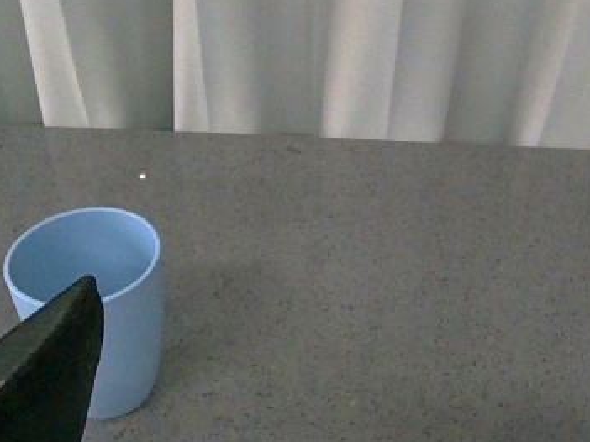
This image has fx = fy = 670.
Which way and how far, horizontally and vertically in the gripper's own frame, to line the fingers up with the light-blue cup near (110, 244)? 128 mm left and 170 mm down
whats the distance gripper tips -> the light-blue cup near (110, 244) 320 mm
